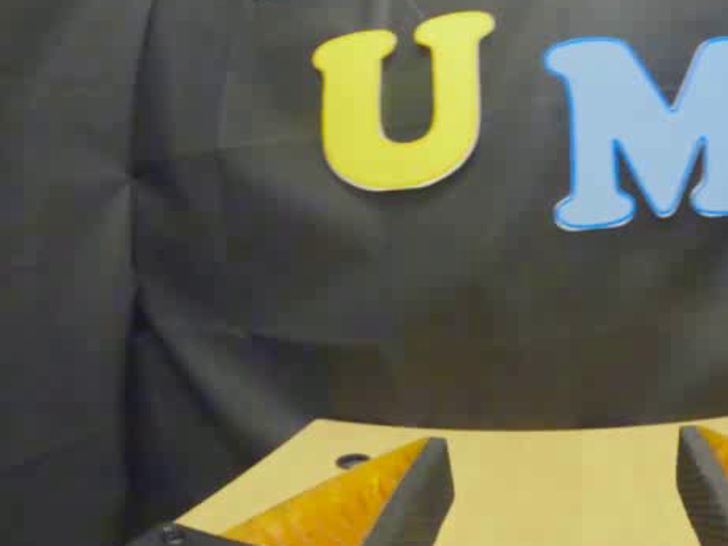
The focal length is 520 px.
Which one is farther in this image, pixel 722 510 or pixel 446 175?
pixel 446 175

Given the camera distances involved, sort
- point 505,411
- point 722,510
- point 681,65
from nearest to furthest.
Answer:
point 722,510, point 681,65, point 505,411

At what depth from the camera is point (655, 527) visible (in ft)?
1.366

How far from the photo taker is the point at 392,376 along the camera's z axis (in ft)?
2.816

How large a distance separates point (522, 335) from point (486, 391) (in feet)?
0.423

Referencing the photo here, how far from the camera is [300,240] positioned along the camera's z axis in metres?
0.889

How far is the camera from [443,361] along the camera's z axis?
0.814 m

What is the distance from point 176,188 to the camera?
0.999 meters

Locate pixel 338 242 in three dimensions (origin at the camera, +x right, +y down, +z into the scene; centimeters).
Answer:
(-4.4, -5.8, 85.9)

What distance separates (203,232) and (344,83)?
16.89 inches

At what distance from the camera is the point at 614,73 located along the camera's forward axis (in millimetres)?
615

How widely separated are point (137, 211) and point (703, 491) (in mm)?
1146

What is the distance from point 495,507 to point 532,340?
0.316 m

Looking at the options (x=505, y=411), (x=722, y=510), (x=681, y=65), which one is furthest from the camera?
(x=505, y=411)

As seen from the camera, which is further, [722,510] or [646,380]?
[646,380]

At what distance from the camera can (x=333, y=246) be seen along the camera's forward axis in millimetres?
864

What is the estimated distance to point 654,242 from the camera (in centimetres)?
63.8

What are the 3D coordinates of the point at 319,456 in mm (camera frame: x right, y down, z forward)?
(-90, 316, 736)

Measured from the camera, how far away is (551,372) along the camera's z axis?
742mm

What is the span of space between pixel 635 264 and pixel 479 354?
0.296 m

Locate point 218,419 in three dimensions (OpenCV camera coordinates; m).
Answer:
(-0.345, 0.361, 1.041)

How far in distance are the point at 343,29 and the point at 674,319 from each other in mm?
804

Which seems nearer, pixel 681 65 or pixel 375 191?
pixel 681 65
